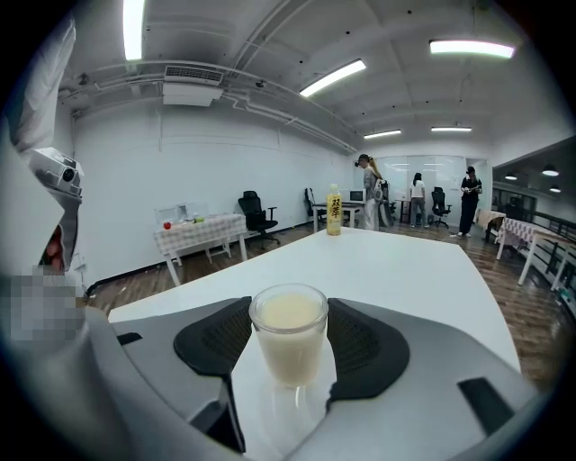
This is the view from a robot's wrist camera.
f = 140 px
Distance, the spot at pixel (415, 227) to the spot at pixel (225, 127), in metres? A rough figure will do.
Just about 5.47 m.

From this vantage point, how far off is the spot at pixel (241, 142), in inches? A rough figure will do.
The spot at pixel (241, 142) sits about 95 in away.

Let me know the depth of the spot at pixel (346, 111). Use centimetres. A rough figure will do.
I'd estimate 326 cm.

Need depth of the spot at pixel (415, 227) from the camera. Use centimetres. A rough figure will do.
About 320 cm.

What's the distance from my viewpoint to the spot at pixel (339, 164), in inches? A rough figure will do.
About 194 in from the camera.

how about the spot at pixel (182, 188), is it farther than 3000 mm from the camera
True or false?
False

